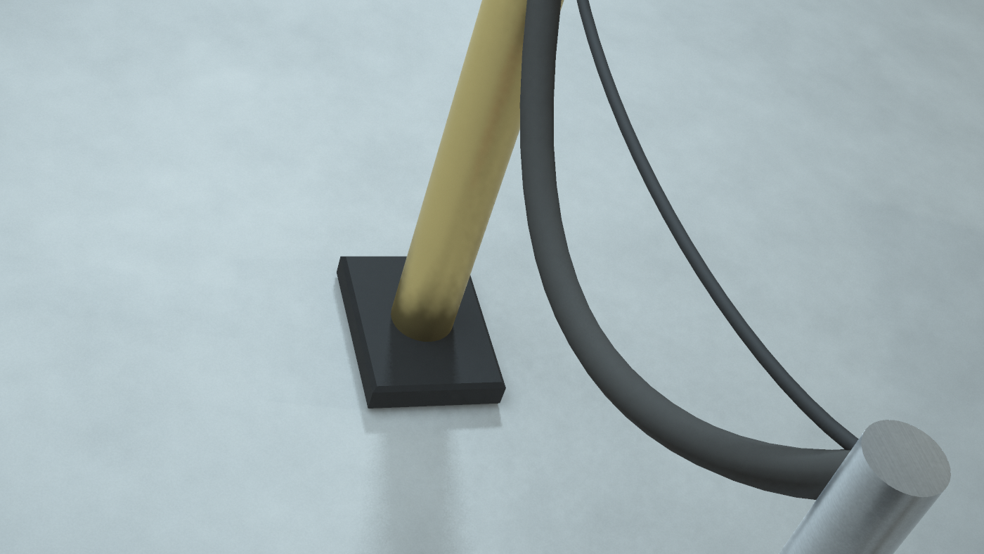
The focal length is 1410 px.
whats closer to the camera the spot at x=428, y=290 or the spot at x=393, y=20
the spot at x=428, y=290

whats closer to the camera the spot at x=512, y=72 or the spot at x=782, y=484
the spot at x=782, y=484

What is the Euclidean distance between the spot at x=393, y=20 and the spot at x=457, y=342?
about 26.4 cm

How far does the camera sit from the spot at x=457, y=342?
about 64.4 cm

